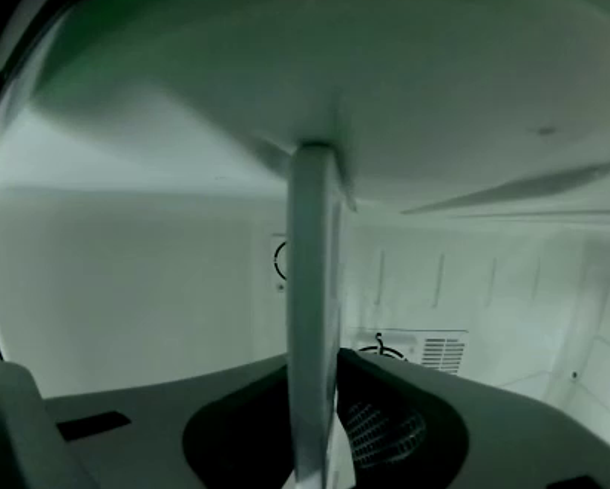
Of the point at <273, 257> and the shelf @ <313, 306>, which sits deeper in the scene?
The point at <273, 257>
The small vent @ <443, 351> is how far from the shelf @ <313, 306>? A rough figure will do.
21 cm
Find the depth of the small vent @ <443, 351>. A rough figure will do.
19 cm
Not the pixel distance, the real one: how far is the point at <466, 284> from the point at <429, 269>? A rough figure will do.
4 cm
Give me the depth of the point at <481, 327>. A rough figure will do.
18 cm
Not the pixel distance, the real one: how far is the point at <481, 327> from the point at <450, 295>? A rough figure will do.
5 cm
